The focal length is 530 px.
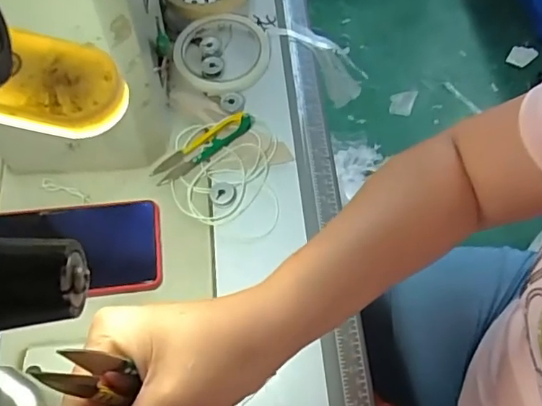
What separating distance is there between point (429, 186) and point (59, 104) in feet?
0.803

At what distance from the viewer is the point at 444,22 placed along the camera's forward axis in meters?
1.432

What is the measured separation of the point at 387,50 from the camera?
56.21 inches

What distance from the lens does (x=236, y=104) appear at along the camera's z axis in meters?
0.512

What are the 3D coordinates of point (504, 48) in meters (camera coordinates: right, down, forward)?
(0.614, -0.407, 1.363)

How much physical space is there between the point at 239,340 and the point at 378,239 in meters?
0.131

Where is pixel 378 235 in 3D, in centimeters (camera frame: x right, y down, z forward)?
(6.8, 2.1, 33.2)

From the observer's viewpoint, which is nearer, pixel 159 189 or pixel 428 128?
pixel 159 189

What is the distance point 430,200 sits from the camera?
0.354 metres

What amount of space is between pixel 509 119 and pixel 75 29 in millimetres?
290

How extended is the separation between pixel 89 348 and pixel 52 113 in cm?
10.5

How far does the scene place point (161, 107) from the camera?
1.680 ft

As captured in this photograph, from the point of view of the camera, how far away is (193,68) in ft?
1.761

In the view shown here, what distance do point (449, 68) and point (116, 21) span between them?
1202 mm

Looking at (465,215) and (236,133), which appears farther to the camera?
(236,133)

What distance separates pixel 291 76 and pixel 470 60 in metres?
1.018

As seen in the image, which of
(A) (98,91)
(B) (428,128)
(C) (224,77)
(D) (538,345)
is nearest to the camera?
(A) (98,91)

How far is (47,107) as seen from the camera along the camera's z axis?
0.604 ft

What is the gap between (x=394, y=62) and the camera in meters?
1.416

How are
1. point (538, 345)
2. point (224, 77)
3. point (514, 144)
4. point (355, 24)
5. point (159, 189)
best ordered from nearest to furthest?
point (538, 345)
point (514, 144)
point (159, 189)
point (224, 77)
point (355, 24)

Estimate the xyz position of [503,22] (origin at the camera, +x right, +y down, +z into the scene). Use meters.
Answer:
(0.619, -0.481, 1.381)

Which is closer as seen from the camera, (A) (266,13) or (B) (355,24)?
(A) (266,13)

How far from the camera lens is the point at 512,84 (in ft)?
4.386
